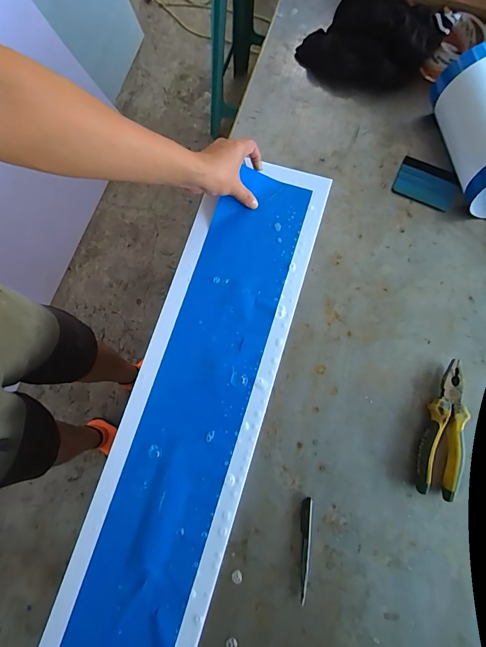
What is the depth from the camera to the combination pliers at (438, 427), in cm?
49.2
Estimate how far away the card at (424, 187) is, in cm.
57.8
